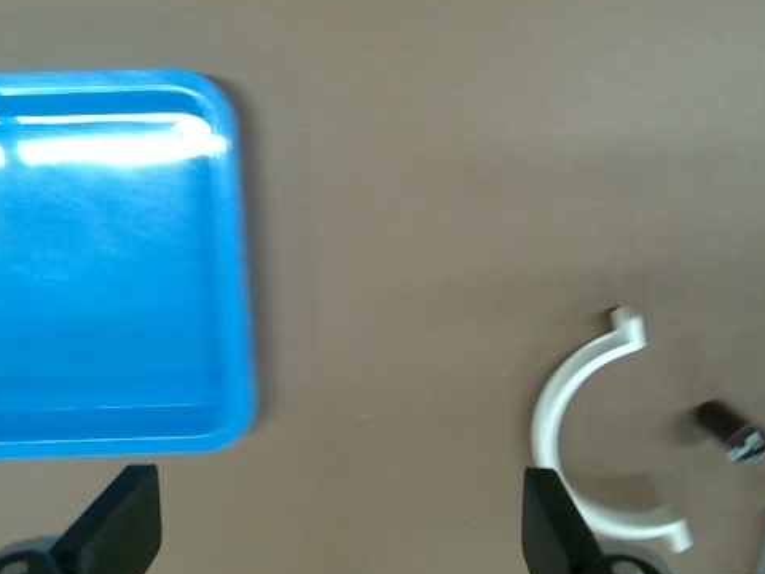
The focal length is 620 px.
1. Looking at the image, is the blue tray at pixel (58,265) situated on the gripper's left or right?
left
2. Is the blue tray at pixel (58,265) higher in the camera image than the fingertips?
yes
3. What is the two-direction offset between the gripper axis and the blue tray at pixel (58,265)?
left 220 mm / up 40 mm
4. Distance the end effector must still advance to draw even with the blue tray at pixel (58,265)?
roughly 280 mm
